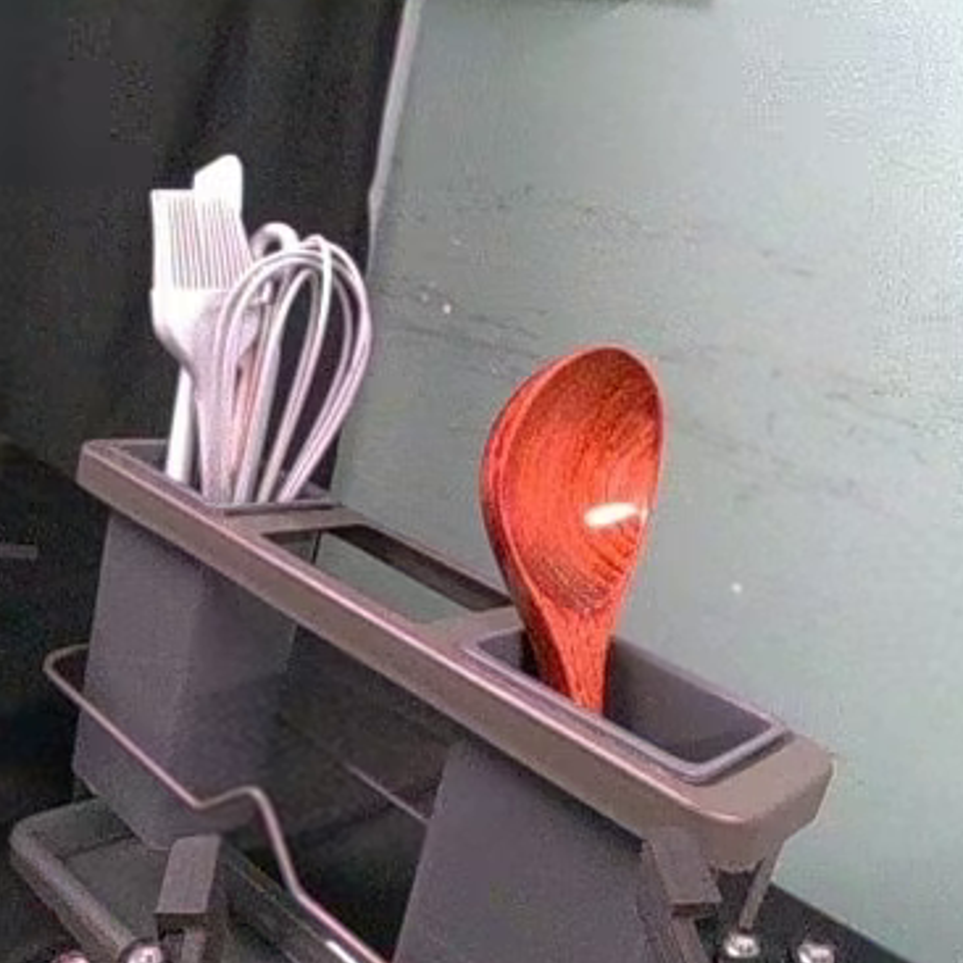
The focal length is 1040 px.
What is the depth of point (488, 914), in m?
0.242
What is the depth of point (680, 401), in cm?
80.7
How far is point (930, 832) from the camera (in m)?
0.714
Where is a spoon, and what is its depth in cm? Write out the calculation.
Location: (569, 467)
Edge pixels: (532, 652), (596, 348)
Span in pixels = √((596 − 532)² + (652 − 348)²) = 311 px
True span ≈ 7.6 cm
Distance = focal length × true span ÷ span in pixels = 1040 × 7.6 ÷ 311 = 25.4 cm
